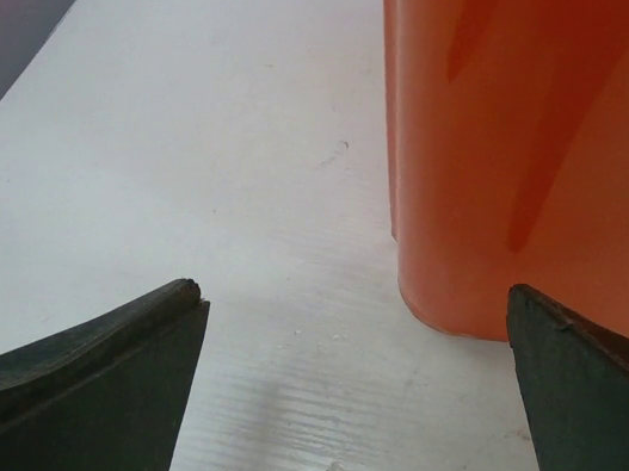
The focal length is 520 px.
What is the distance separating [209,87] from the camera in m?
0.297

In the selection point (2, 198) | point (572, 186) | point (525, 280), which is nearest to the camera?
point (572, 186)

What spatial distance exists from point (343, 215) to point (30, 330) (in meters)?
0.144

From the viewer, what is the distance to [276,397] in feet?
0.679

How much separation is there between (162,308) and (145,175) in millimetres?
160

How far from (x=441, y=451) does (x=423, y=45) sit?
15.1cm

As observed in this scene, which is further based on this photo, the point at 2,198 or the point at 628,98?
the point at 2,198

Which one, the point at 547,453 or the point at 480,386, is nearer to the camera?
the point at 547,453

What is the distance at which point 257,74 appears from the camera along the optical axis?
0.982 ft

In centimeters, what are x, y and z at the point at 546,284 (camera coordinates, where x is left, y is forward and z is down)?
(-7.5, 16.1, 1.6)

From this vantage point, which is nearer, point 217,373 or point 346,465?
point 346,465

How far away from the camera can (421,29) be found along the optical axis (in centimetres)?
9.9

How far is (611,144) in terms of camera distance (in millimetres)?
108

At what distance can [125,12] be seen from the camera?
33.7 cm

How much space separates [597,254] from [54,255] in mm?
228

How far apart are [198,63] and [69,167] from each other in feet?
0.302

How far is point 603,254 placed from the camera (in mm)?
143

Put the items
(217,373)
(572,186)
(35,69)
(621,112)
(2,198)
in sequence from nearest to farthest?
(621,112)
(572,186)
(217,373)
(2,198)
(35,69)

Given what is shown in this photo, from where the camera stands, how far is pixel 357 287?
22.7 cm

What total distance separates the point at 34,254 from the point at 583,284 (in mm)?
235

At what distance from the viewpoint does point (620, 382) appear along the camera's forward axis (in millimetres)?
75

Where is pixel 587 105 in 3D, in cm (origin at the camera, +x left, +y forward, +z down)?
(-5.7, 10.1, -2.7)

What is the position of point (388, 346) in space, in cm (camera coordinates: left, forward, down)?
(-3.1, 21.2, 4.6)
